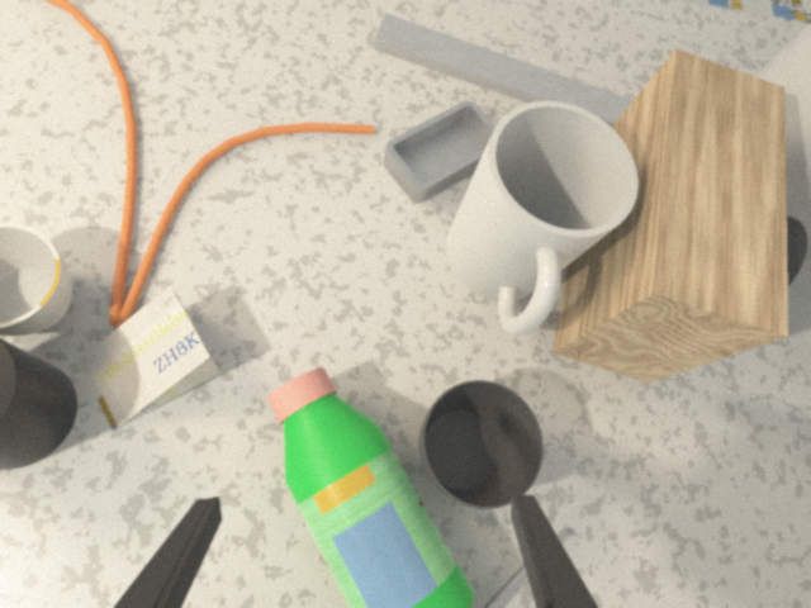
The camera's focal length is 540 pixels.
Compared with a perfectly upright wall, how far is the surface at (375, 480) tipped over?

roughly 70 degrees

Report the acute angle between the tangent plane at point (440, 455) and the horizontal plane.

roughly 0 degrees

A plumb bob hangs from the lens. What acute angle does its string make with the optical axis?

roughly 22 degrees

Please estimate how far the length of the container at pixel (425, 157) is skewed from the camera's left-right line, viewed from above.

roughly 37 degrees

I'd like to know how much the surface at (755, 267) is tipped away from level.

roughly 0 degrees

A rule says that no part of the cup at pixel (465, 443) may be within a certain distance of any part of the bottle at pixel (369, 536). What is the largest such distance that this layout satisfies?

roughly 0.8 centimetres

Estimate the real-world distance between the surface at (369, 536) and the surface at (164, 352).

roughly 12.6 centimetres

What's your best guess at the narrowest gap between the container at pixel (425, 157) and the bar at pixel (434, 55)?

roughly 3.0 centimetres

